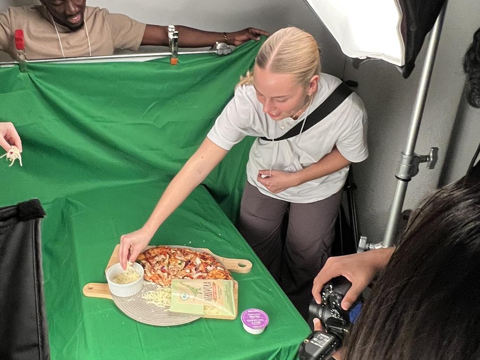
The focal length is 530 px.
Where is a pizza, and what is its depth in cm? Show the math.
Position in the image: (179, 265)
Edges: (137, 261), (225, 268)
Apparent span = √((225 - 137)² + (268 - 261)²) = 88 px
True span ≈ 26.5 cm
Depth = focal length × true span / apparent span = 530 × 26.5 / 88 = 159.6 cm
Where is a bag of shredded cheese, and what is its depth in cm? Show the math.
Position in the image: (204, 298)
Edges: (170, 293), (235, 302)
Apparent span = √((235 - 170)² + (302 - 293)²) = 66 px
True span ≈ 18.3 cm
Depth = focal length × true span / apparent span = 530 × 18.3 / 66 = 147.0 cm
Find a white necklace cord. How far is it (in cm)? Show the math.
Position in the image: (297, 139)
Edges: (271, 171), (313, 96)
Apparent span = √((313 - 271)² + (171 - 96)²) = 86 px
True span ≈ 29.3 cm
Depth = focal length × true span / apparent span = 530 × 29.3 / 86 = 180.6 cm
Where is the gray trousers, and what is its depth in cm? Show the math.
Position in the image: (297, 240)
Edges: (250, 183), (306, 318)
Apparent span = √((306 - 250)² + (318 - 183)²) = 146 px
True span ≈ 57.0 cm
Depth = focal length × true span / apparent span = 530 × 57.0 / 146 = 206.9 cm
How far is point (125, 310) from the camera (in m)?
1.454
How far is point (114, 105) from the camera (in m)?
2.000
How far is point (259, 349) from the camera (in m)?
1.365
